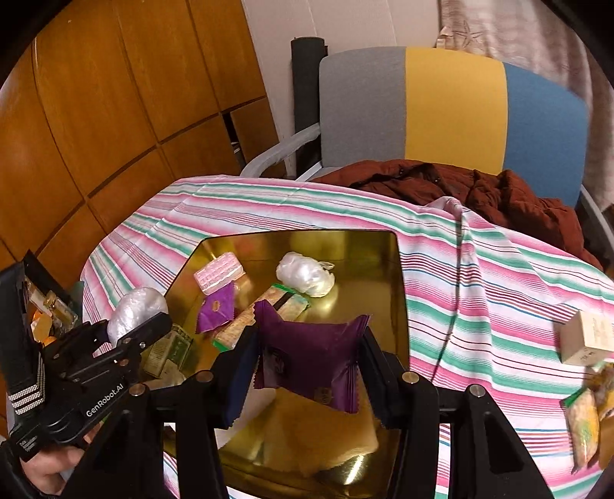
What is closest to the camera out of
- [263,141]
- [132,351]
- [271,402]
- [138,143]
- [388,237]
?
[132,351]

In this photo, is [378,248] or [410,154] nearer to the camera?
[378,248]

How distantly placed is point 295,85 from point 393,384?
49.06 inches

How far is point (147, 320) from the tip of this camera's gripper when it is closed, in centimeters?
12.7

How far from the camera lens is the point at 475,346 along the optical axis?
0.190m

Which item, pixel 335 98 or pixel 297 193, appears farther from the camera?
pixel 335 98

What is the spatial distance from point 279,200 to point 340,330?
0.399 m

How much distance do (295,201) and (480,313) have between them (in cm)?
36.7

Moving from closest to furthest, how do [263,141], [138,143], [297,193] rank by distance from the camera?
[297,193]
[138,143]
[263,141]

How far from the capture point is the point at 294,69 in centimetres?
83.5

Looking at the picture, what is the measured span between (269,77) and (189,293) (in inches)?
55.65

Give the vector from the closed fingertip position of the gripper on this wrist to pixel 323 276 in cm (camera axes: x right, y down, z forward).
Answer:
(1.9, -2.8, 13.7)

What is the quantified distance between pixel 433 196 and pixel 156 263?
656 millimetres

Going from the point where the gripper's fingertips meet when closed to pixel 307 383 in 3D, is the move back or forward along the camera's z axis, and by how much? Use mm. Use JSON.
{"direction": "back", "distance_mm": 26}

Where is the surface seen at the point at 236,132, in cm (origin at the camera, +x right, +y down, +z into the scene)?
(-37.4, -73.6, 107.7)

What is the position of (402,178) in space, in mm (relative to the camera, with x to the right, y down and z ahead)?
(259, -244, 563)

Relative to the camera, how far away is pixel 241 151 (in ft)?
3.786

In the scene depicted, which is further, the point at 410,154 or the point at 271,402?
the point at 410,154

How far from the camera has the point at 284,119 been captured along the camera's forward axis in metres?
1.264

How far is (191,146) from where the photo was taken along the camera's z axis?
0.902m

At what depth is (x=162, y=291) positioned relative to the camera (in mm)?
353

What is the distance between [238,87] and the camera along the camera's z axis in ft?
3.199

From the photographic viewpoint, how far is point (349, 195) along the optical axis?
421 mm

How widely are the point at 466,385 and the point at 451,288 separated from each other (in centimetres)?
12.2

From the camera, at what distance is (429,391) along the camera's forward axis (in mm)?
63

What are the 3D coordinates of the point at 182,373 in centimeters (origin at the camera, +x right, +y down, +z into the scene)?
(-15.0, 12.6, 23.9)

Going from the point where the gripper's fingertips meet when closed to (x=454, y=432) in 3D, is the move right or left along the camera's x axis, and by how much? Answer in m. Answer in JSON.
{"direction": "right", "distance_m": 0.051}
